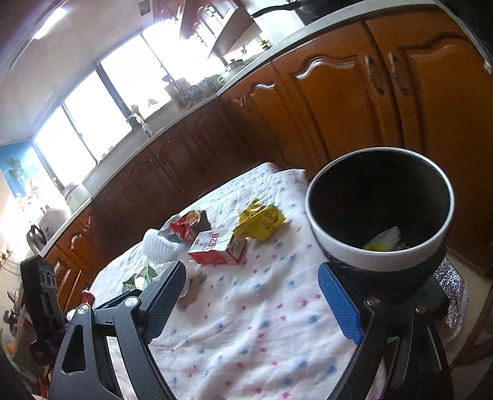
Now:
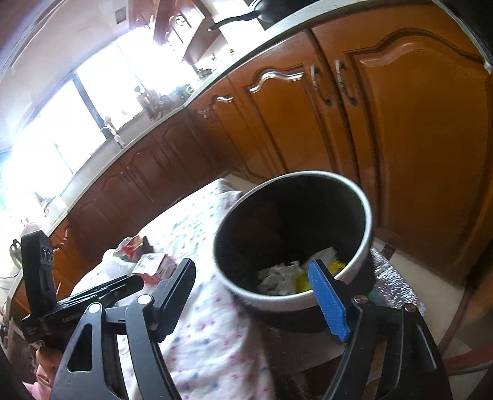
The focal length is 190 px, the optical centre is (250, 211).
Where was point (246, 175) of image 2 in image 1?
[282, 164]
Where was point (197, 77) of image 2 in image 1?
[228, 67]
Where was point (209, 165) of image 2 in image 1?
[242, 155]
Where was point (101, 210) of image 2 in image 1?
[127, 197]
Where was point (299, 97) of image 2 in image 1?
[351, 85]
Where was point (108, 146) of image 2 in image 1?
[136, 135]
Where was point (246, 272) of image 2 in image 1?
hidden
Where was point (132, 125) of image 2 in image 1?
[161, 114]
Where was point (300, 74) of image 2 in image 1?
[353, 63]
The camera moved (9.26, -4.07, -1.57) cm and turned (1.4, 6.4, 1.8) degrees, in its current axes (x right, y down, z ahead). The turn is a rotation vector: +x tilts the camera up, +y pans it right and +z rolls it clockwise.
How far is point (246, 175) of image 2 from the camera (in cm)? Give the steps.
Same point in image 1: (282, 164)
Lens distortion: small
Corrected for the turn = (282, 164) rotated by (-1.4, -6.4, -1.8) degrees = (259, 169)
Shift in x = 259 - 246 = 13 px
Pixels from centre = 259 - 250 = 9 px
Depth = (focal length × move right - pixels from centre × move ahead) / shift = (190 × 9.26 - 9 × (-1.57)) / 13 = (1759.4 - (-14.13)) / 13 = 1773.53 / 13 = 136.4 cm
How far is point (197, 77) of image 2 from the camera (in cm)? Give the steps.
Same point in image 1: (228, 67)
Lens distortion: too large to triangulate
Estimated depth ≈ 129.6 cm
